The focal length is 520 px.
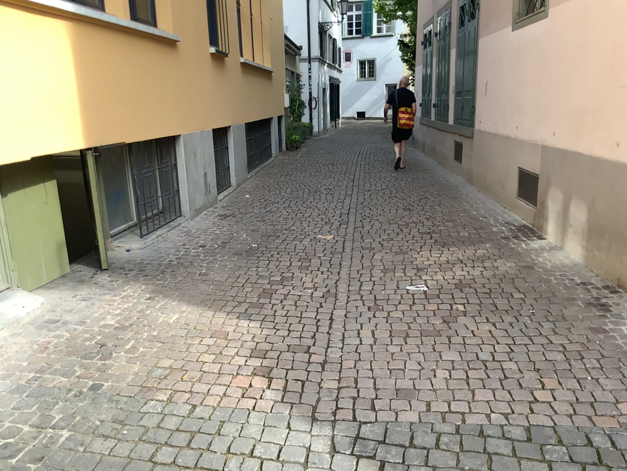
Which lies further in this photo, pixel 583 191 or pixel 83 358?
pixel 583 191

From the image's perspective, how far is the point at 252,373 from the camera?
289 centimetres

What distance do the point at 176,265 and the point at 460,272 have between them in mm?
2491

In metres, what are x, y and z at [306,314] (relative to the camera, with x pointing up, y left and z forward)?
(-0.55, 0.01, 3.69)

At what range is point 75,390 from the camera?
2.66 meters

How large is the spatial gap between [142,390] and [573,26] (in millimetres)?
4540

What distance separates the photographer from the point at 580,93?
447cm

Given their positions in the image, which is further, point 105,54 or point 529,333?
point 105,54

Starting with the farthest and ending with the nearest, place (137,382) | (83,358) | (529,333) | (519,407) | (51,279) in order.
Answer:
1. (51,279)
2. (529,333)
3. (83,358)
4. (137,382)
5. (519,407)

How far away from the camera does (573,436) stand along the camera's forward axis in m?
2.28

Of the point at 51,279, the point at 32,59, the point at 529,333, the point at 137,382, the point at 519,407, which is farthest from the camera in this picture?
the point at 51,279

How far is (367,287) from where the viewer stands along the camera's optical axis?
418 centimetres

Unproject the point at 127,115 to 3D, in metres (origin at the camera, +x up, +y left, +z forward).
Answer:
(1.09, 1.65, 4.73)

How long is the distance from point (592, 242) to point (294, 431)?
3.05m

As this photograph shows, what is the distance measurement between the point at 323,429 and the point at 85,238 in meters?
3.20

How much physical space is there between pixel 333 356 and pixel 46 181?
2.72 meters

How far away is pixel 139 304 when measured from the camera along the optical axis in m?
3.79

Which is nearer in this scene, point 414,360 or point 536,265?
point 414,360

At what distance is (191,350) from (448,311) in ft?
5.76

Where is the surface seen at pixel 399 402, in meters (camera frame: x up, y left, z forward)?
(-0.83, -0.46, 2.61)

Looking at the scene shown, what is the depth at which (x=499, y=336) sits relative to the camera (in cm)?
321

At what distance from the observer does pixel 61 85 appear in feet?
12.5

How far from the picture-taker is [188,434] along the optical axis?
2346 millimetres
